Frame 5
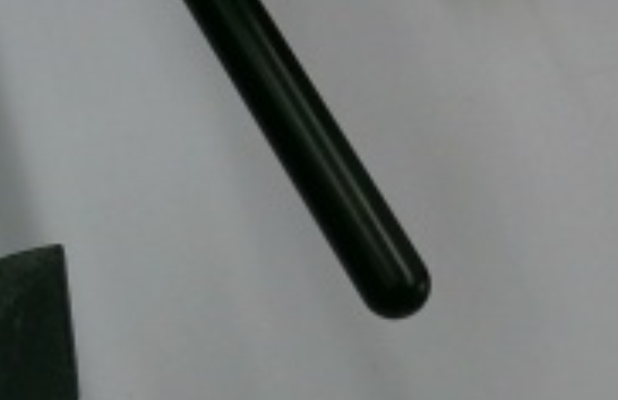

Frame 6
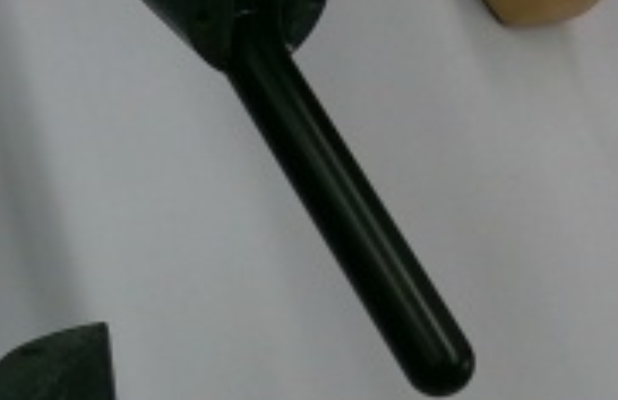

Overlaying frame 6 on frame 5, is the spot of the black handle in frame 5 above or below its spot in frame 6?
above
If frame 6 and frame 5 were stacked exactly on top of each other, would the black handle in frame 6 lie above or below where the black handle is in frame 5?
below
